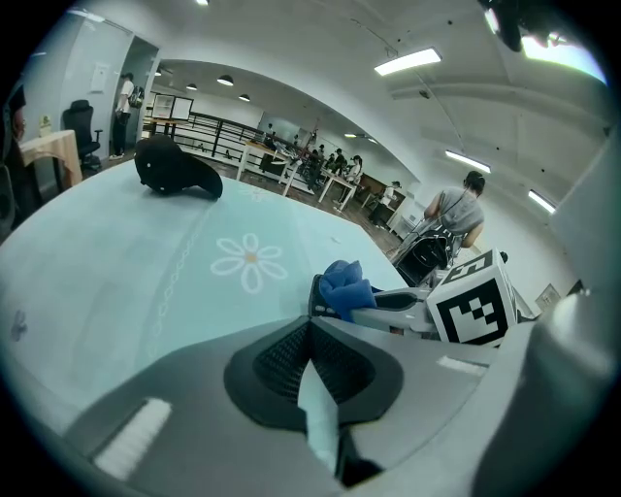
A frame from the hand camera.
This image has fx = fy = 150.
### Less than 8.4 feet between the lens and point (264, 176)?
no

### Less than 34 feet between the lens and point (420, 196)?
yes

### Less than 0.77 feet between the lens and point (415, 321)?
yes

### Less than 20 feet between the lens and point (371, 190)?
yes

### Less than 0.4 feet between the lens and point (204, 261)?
no

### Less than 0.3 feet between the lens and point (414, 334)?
no

